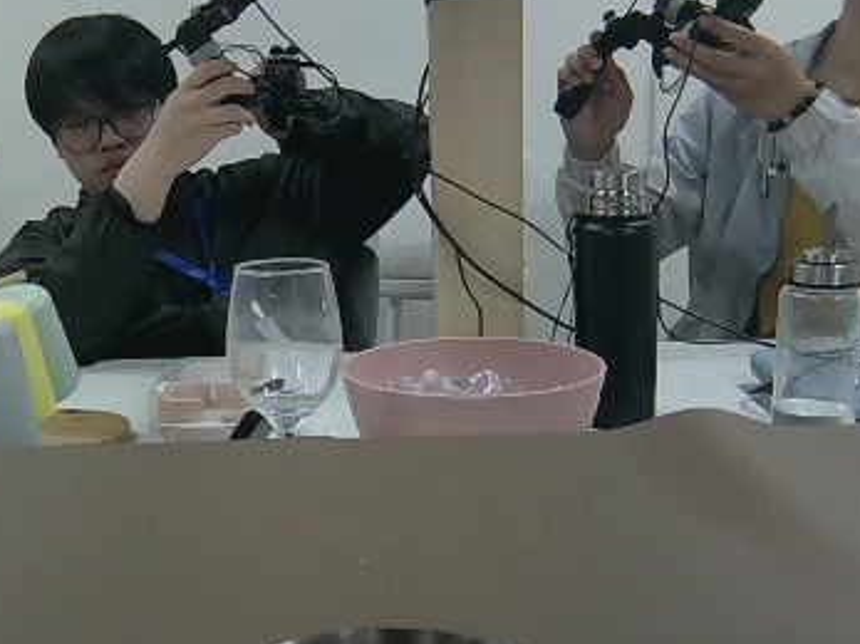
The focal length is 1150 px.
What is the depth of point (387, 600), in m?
0.463
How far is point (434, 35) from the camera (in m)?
1.226
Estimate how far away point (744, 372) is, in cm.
118.0
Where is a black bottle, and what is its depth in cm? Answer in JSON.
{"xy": [613, 236], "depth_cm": 98.2}
